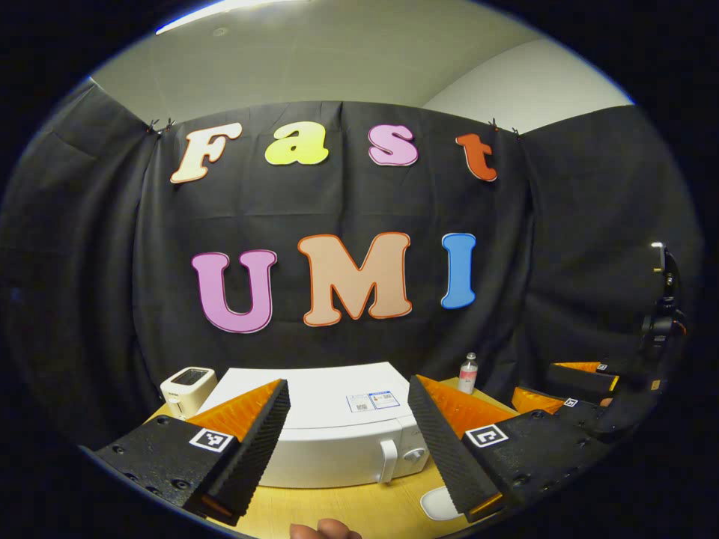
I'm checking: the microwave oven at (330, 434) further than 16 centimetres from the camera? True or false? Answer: true
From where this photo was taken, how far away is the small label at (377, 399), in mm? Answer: 372 millimetres
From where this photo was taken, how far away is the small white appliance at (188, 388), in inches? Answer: 17.6 inches
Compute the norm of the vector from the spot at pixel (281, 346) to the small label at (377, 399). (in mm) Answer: 460 millimetres
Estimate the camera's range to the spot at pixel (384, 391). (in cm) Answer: 40.4 centimetres
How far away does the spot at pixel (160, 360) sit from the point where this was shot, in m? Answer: 0.631 metres
